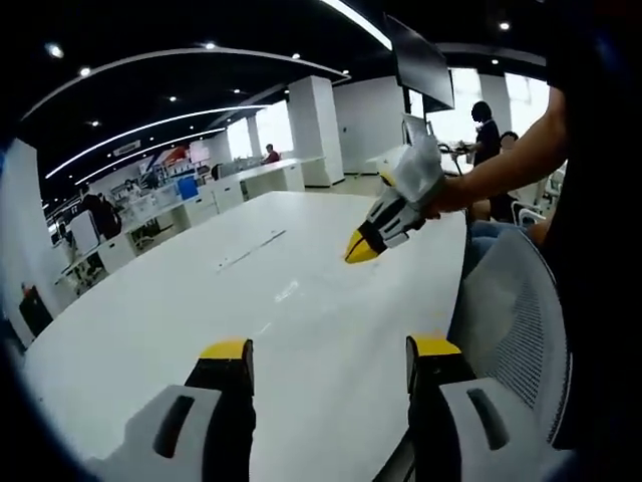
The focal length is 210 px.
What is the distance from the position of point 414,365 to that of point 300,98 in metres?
4.907

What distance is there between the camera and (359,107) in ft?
13.930

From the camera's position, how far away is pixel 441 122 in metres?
3.512

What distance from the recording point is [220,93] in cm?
359.2

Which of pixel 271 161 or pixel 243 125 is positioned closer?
pixel 271 161

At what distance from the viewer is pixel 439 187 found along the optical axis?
0.783ft

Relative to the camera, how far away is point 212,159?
225.92 inches

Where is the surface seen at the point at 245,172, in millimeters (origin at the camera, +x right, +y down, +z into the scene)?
(-1400, -1175, 3328)

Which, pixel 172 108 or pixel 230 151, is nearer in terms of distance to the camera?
pixel 172 108

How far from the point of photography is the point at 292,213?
35.59 inches

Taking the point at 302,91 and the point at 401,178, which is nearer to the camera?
the point at 401,178

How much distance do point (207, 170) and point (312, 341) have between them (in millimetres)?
5782

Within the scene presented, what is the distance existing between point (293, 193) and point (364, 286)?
929mm

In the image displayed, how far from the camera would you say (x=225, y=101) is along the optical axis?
4195mm

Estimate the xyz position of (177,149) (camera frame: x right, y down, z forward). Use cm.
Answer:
(-475.0, -290.5, 504.3)

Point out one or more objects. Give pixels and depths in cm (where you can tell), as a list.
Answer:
- grey mesh chair (512, 332)
- table (150, 321)
- bag (286, 292): 44.7 cm

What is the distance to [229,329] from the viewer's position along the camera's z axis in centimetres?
35.7

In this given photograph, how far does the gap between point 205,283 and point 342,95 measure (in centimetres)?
530.8
